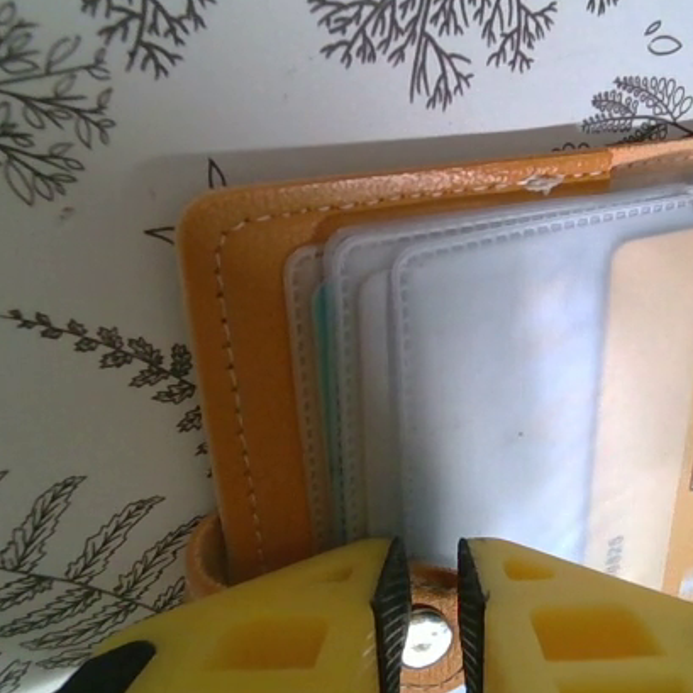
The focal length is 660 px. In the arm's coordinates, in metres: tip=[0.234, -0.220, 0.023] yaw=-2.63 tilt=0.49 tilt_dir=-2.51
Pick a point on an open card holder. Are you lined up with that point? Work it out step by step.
Open card holder: at (234, 358)
Where the gripper would land: (429, 563)
Error right in the image ≈ -0.022 m
Error up in the image ≈ 0.036 m
Image right, in the arm's axes = (cos(yaw), sin(yaw)) = (cos(-2.63), sin(-2.63)) = (-0.872, -0.490)
Image up, in the arm's axes = (-sin(yaw), cos(yaw)) = (0.490, -0.872)
Move = error right * image right + error up * image up = -0.022 * (-0.872, -0.490) + 0.036 * (0.490, -0.872) = (0.037, -0.021) m
Goal = tip + move = (0.234, -0.220) + (0.037, -0.021) = (0.271, -0.241) m
Distance to move = sqrt(0.037^2 + (-0.021)^2) = 0.043 m
Lined up (within 0.02 m)? 0.043 >= 0.02, so no
